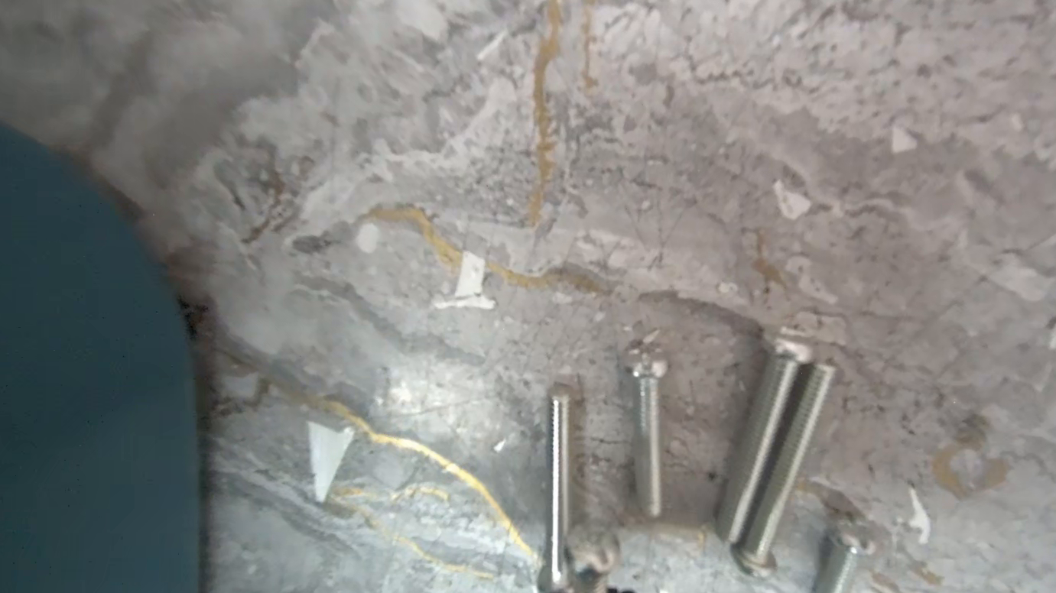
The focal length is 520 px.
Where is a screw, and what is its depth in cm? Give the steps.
Position in the image: (754, 549)
Endpoints: (748, 573), (813, 364)
Apparent size = √((813 − 748)² + (573 − 364)²) = 219 px
Physical size ≈ 4.5 cm
Distance = focal length × physical size ÷ apparent size = 520 × 4.5 ÷ 219 = 10.7 cm
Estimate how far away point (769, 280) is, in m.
0.09
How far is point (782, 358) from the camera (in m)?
0.10
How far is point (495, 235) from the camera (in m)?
0.10
